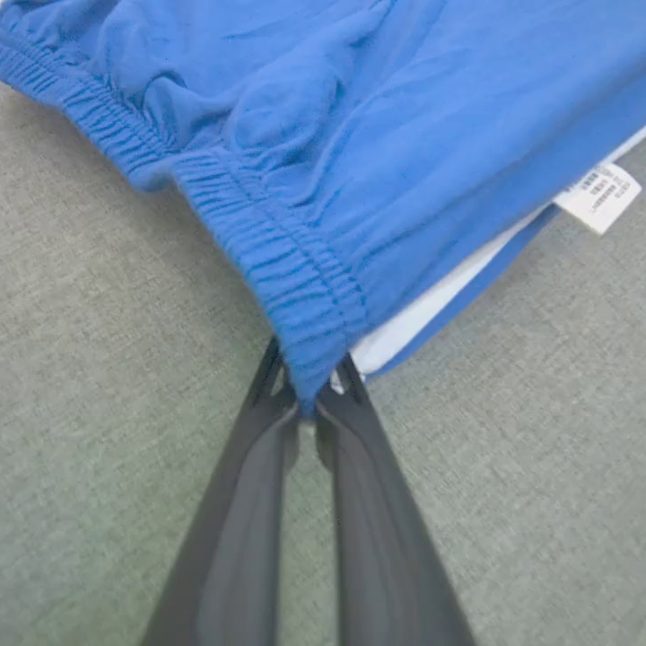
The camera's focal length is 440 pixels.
sensor-to-garment at (364, 128) distance: 13 centimetres
est. distance the garment at (364, 128) to the small white tag at (596, 200): 7 centimetres
